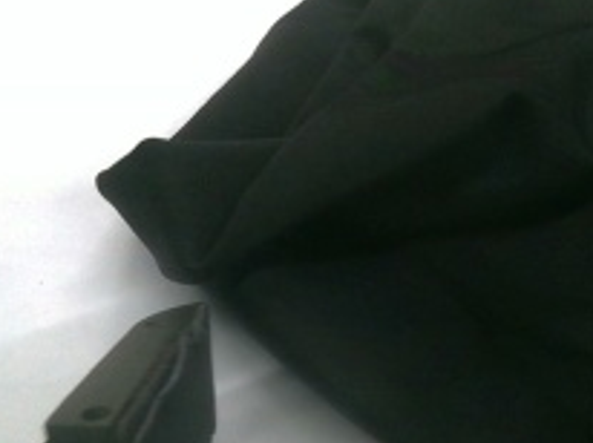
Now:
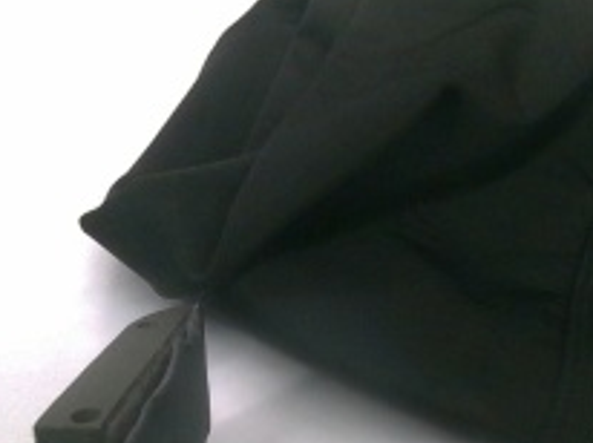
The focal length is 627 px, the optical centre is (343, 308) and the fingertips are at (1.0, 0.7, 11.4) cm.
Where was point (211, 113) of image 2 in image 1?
[256, 93]
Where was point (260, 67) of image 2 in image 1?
[312, 57]
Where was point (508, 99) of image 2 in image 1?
[574, 128]
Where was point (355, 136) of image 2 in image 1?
[401, 137]
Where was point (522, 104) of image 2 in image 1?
[589, 137]
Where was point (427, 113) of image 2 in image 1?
[481, 117]
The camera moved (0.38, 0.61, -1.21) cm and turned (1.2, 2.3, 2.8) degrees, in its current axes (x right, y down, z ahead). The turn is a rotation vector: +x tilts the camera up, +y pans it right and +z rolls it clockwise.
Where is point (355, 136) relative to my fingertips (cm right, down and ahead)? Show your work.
In image 1: (401, 137)
Lens distortion: small
Corrected for the turn = (401, 137) rotated by (-1.2, -2.3, -2.8) degrees = (367, 149)
Shift in y = 149 - 136 = 13 px
Pixels from centre = 149 - 308 = -159 px
Depth = (focal length * move down - pixels from centre * move ahead) / shift = (627 * 0.61 - (-159) * (-1.21)) / 13 = (382.47 - 192.39) / 13 = 190.08 / 13 = 14.6 cm
Right of the camera = (x - centre x) * depth / focal length = (355 - 343) * 14.6 / 627 = 0.3 cm
Down from the camera = (y - centre y) * depth / focal length = (136 - 308) * 14.6 / 627 = -4.0 cm
Offset = (right, down, depth) - fingertips = (0.3, -4.0, 14.6) - (1.0, 0.7, 11.4) = (-0.7, -4.7, 3.2) cm
Between the fingers? no
